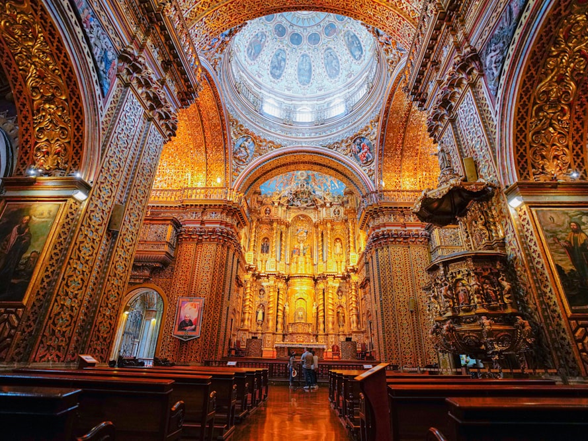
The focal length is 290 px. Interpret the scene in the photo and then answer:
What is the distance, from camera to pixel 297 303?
65.5 ft

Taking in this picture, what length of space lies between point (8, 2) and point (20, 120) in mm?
1588

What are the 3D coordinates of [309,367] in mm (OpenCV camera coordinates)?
(508, 4634, 9258)

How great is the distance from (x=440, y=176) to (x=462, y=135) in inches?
36.3

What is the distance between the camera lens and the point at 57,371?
9.27ft

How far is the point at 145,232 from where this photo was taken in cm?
1200

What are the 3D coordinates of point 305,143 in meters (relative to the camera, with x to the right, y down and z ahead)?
(0.64, -4.26, 16.23)

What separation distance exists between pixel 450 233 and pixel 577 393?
10.7 m

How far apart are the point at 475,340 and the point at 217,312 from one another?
953 centimetres

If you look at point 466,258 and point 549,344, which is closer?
point 549,344

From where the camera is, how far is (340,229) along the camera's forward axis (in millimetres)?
21598

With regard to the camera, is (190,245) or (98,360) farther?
(190,245)

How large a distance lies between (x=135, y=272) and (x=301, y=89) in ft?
48.2

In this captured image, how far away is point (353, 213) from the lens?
69.0 feet

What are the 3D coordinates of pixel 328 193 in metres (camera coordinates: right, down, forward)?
(2.63, -2.05, 22.28)

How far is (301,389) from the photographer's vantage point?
965cm

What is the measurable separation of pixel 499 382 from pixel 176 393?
125 inches

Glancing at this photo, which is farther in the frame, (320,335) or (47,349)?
(320,335)

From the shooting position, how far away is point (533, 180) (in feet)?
14.6

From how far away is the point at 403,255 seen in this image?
1227 cm

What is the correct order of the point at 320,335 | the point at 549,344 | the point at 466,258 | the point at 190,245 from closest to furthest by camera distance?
the point at 549,344 < the point at 466,258 < the point at 190,245 < the point at 320,335

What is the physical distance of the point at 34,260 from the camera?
13.2 feet

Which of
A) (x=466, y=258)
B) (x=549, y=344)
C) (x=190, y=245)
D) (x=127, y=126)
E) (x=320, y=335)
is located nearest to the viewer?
(x=549, y=344)
